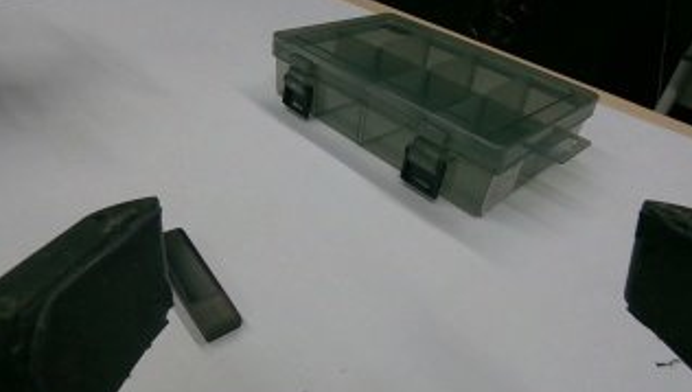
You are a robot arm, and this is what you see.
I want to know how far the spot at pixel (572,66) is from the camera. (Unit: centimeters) 167.9 centimeters
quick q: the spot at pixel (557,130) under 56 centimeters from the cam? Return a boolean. True
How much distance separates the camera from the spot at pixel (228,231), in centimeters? 24.7 centimeters
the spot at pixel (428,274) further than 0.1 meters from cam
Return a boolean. True
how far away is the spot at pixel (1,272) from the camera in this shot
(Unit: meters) 0.212 meters
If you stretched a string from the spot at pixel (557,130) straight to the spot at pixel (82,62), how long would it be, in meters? 0.365 meters
